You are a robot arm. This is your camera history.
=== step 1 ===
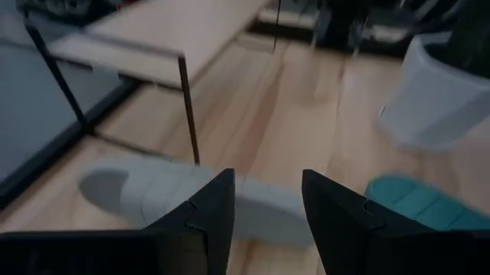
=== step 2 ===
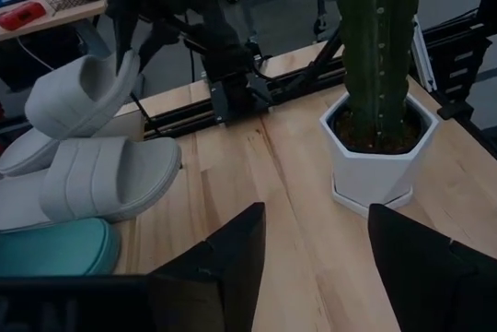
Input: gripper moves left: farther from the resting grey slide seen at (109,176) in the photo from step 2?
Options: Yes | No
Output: No
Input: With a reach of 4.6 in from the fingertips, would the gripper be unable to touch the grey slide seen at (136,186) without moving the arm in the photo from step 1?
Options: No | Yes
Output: Yes
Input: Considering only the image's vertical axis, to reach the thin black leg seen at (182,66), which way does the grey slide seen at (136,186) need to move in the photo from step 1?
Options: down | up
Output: up
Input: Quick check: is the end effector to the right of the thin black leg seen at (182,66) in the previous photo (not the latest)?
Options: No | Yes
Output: Yes
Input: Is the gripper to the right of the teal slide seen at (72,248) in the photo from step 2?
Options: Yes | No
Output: Yes
